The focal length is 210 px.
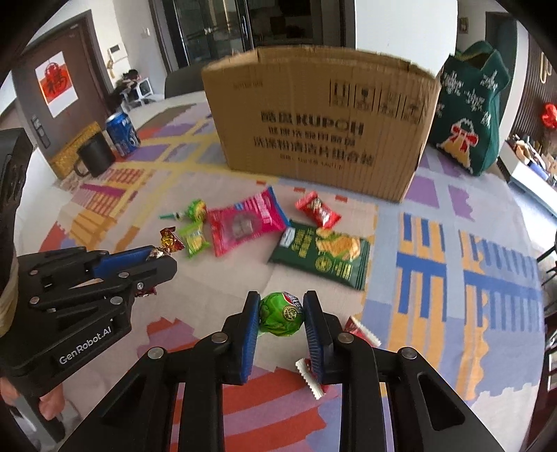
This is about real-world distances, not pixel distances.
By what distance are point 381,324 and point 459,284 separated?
102mm

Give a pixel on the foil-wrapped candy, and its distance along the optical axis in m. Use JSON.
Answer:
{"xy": [171, 242], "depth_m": 0.149}

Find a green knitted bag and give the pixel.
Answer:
[470,115]

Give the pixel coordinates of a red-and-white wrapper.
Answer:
(362, 334)

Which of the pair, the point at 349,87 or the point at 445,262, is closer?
the point at 349,87

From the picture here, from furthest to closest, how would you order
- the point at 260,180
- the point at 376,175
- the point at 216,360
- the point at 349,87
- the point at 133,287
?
the point at 260,180 > the point at 376,175 > the point at 349,87 > the point at 133,287 > the point at 216,360

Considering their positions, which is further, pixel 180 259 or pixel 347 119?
pixel 180 259

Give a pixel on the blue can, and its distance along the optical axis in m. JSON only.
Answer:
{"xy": [124, 134], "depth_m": 0.347}

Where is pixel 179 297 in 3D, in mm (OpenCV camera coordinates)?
(-99, 56, 186)

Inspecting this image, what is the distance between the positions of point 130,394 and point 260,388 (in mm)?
119

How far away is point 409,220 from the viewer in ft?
0.693

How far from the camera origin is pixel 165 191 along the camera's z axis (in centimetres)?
28.0

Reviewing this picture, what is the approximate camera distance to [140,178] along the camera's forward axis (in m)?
0.318

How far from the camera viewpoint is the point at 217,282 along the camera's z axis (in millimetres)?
192

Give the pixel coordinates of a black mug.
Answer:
(96, 158)

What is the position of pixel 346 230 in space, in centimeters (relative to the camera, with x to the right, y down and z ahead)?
(6.5, -0.9, 21.1)

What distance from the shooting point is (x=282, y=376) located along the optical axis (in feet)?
0.464

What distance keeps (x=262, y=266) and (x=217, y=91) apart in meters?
0.187

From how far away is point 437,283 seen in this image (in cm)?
16.7

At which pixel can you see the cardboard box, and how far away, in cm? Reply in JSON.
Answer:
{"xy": [320, 122], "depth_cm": 17.7}

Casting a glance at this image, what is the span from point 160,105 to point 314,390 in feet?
3.232

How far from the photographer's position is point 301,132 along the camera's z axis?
0.195m

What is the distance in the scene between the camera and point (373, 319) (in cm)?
15.9
